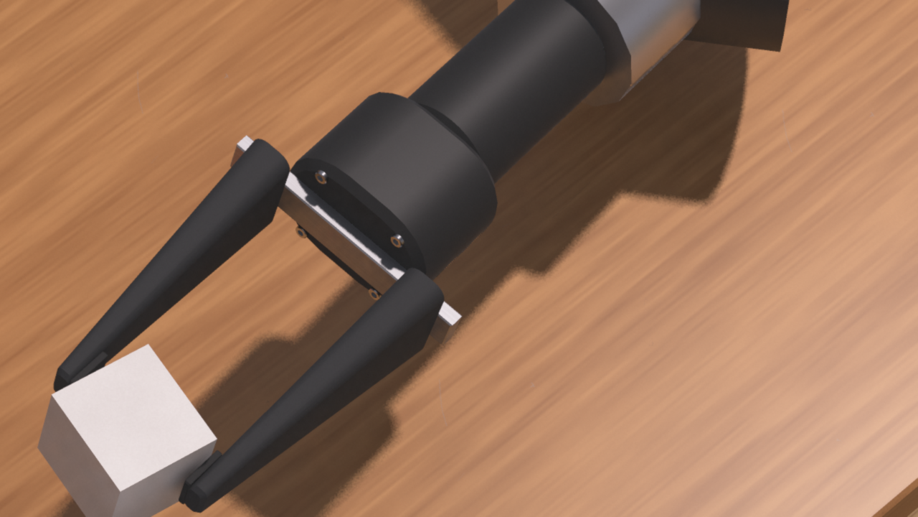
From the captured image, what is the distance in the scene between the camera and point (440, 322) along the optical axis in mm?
1217

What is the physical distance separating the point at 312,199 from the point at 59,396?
12.5cm

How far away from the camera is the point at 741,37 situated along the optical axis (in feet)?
4.323

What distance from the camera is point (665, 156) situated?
138.3 cm

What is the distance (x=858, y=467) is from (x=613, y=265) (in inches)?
4.78

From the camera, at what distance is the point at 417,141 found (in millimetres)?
1228

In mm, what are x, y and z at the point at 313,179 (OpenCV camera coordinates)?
(-50, -27, 1225)

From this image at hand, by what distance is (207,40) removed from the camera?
140.4 centimetres

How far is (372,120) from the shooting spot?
48.50 inches

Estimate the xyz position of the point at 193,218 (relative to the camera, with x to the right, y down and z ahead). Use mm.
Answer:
(-89, -13, 1202)

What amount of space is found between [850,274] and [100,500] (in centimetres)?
33.8

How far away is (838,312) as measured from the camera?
4.436 ft

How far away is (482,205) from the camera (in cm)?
123.4

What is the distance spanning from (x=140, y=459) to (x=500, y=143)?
0.184 m

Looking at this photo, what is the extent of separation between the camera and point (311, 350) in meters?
1.341

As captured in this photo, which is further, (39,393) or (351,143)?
(39,393)

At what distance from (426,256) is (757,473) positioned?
0.580 feet

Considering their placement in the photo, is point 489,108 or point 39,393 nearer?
point 489,108

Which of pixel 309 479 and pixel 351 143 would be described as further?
pixel 309 479

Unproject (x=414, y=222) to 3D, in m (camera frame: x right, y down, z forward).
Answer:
(-0.015, -0.012, 1.214)

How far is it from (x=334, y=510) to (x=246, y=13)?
21.6 cm
